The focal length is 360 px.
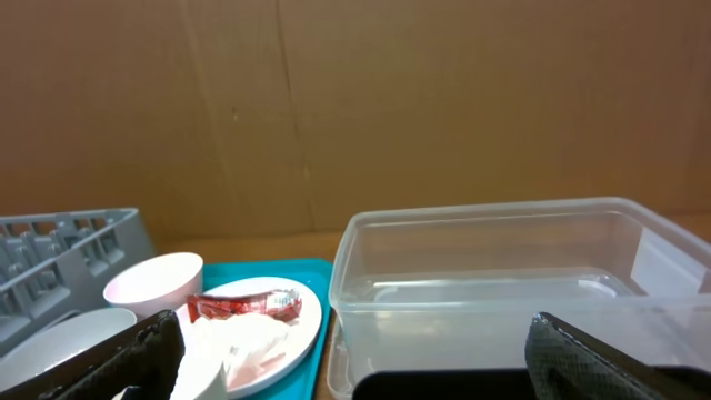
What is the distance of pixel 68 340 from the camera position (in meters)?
0.39

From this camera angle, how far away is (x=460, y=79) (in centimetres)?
53.8

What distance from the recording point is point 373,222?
434mm

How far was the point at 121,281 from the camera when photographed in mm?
478

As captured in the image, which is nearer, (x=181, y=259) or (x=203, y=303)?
(x=203, y=303)

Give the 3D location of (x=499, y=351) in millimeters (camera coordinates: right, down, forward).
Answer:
(125, 130, 305)

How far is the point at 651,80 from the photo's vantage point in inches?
20.01

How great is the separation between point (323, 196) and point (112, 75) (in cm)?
40.7

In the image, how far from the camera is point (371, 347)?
31.4 cm

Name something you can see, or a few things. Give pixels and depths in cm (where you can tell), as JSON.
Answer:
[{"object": "clear tub", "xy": [501, 277]}, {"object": "red wrapper", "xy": [246, 306], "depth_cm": 43.0}, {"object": "plate", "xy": [300, 327], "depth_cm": 40.6}]

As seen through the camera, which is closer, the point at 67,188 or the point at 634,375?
the point at 634,375

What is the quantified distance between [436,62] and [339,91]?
152 mm

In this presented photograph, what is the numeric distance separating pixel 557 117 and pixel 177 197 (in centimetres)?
66.2

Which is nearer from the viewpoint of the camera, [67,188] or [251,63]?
[251,63]

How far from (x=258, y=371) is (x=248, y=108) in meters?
0.41

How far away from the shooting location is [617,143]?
54.6 centimetres

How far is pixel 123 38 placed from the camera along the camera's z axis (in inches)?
22.47

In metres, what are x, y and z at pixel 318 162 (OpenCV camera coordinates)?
(-0.058, -0.061, 0.614)
